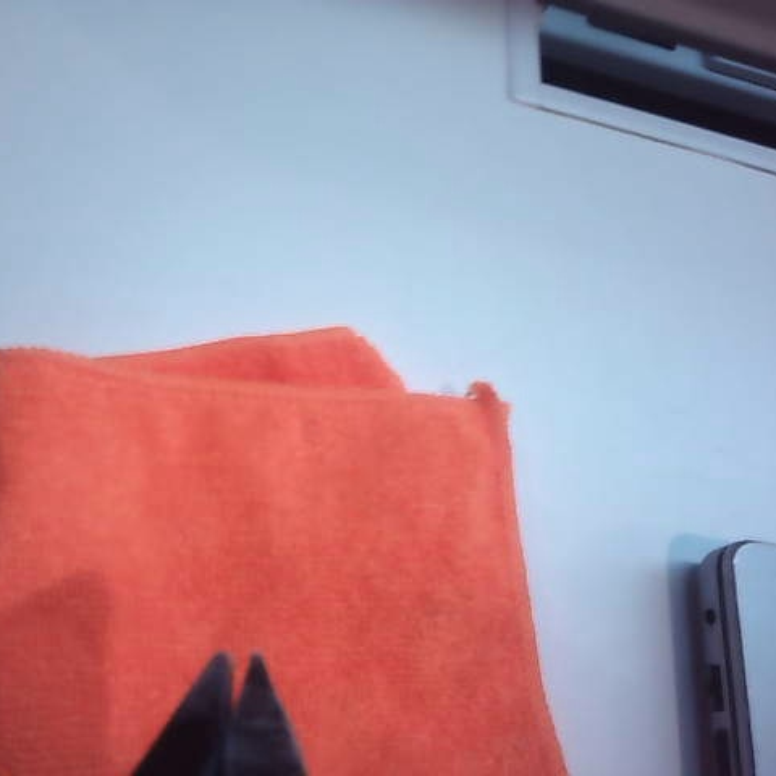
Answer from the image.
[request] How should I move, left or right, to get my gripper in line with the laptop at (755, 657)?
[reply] right
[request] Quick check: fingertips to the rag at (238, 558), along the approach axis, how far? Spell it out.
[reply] nine centimetres
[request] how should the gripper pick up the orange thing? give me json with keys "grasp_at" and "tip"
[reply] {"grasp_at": "the raised corner at the top right", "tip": "pinch it firmly and lift slowly, since it's soft and may unfold"}
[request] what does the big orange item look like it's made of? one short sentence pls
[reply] it looks like soft, fuzzy fabric, maybe microfiber.
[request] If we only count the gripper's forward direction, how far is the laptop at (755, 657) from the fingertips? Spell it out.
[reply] nine centimetres
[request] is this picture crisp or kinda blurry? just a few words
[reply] a bit soft and blurry
